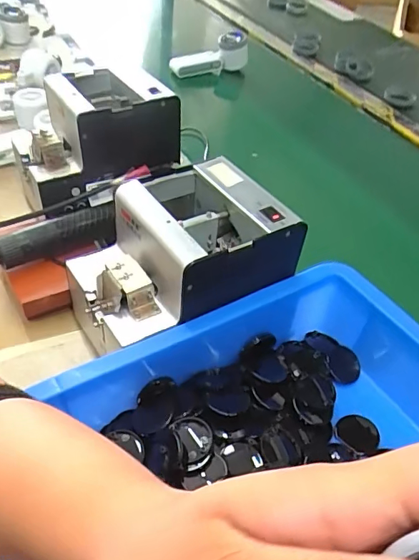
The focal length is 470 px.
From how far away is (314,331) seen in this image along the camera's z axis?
1.607ft

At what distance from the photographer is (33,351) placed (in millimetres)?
467

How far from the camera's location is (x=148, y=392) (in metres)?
0.400

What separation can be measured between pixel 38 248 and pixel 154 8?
1.734 m

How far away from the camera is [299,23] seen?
1337mm

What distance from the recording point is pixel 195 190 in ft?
1.601

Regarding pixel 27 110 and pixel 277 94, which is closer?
pixel 27 110

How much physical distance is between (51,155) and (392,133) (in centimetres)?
61.9

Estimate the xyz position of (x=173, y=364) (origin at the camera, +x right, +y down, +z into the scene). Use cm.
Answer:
(-3.1, 7.3, 40.0)

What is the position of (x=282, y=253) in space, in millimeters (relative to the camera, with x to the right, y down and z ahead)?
(63, -21, 427)

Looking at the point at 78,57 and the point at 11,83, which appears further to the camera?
the point at 78,57

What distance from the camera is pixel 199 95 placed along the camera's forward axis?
107.6 cm

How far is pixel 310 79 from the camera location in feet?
3.618

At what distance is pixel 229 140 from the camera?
1.222 metres

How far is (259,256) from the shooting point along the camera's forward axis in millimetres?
409

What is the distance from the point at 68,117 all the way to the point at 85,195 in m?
0.087

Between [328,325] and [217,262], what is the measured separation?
169 millimetres

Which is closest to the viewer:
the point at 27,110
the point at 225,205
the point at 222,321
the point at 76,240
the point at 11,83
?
the point at 222,321

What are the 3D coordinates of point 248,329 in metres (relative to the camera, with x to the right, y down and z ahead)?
(0.036, 0.047, 0.437)

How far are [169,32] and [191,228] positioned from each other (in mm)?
1427

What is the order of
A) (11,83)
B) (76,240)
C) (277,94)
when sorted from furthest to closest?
(277,94), (11,83), (76,240)

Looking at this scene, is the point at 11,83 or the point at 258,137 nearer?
the point at 11,83

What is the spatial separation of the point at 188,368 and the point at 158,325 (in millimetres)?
47
